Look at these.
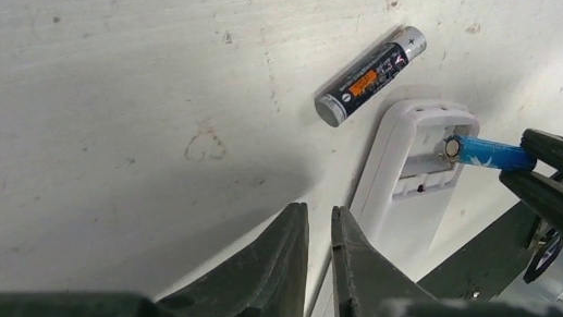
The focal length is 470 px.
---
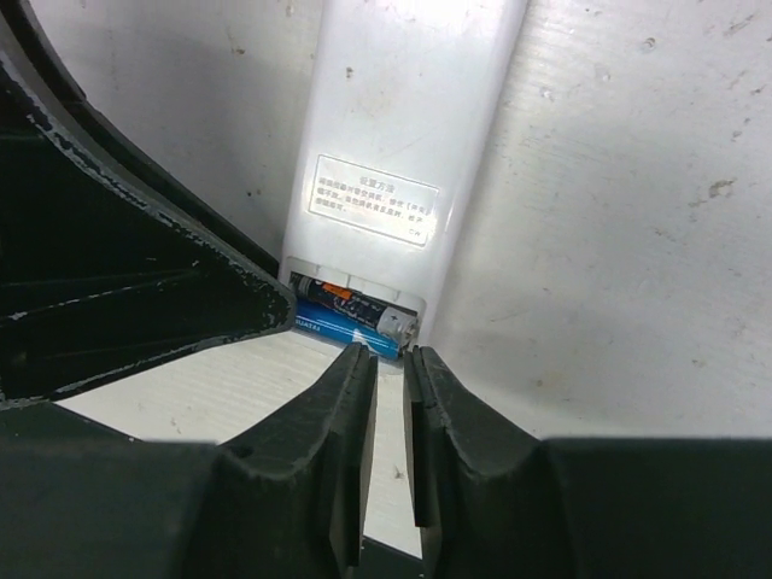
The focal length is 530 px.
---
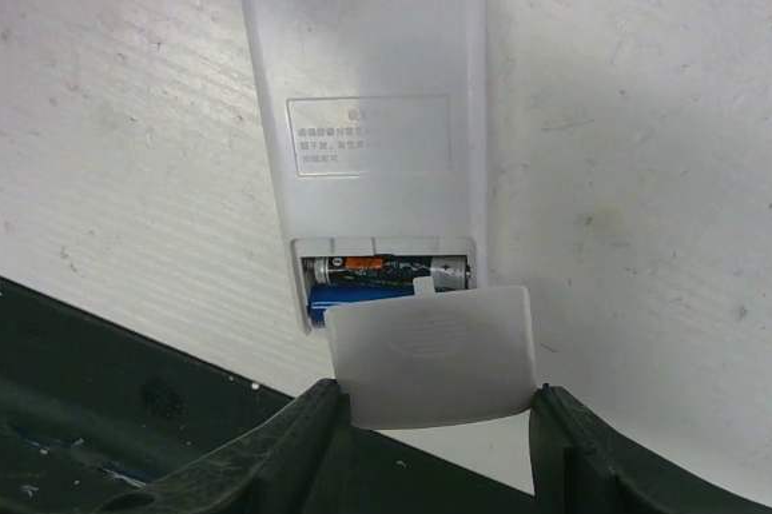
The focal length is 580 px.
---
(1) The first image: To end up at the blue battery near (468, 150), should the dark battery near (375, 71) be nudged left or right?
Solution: right
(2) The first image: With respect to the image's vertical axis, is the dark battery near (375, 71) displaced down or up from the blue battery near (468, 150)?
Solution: up
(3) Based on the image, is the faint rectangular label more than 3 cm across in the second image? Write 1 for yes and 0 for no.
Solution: 0
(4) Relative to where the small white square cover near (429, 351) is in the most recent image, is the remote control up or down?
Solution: up
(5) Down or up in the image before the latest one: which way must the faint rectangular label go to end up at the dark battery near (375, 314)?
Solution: down
